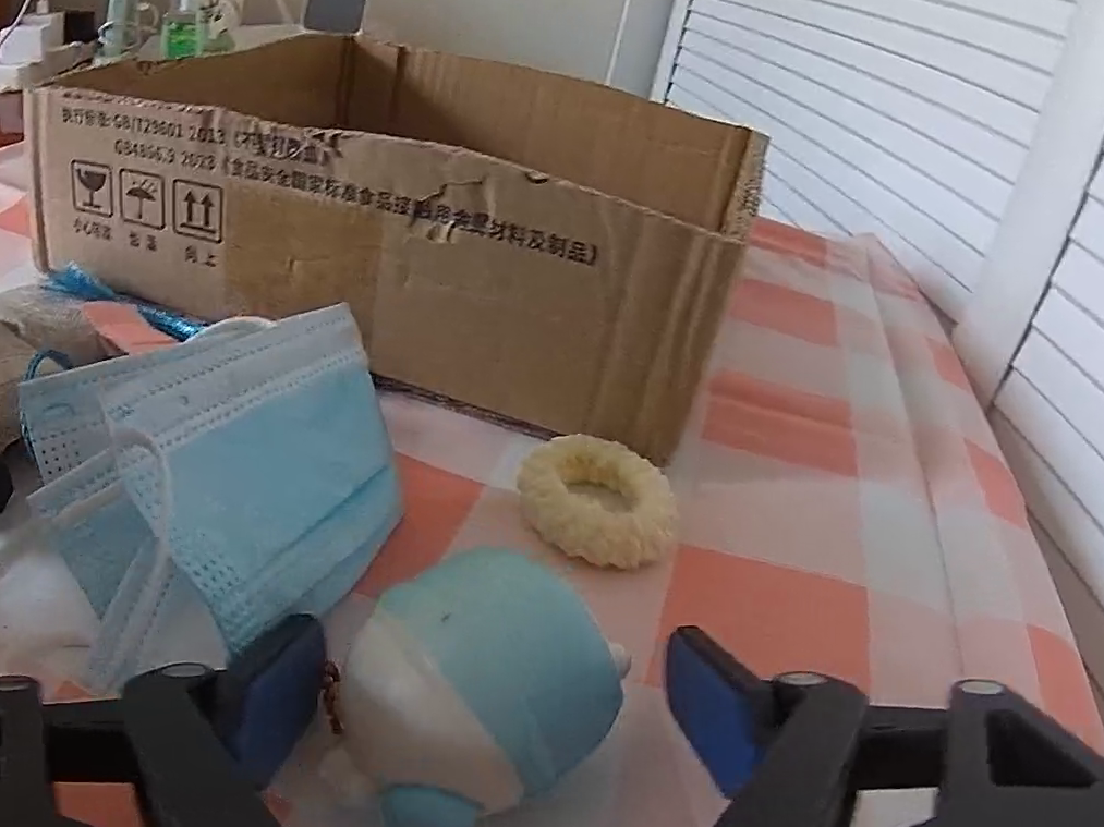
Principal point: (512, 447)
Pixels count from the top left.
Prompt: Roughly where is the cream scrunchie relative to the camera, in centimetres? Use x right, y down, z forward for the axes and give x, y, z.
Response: (1.9, 1.9, 20.4)

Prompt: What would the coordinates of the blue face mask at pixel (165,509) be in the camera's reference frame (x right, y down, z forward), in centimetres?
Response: (-5.4, 1.0, 12.4)

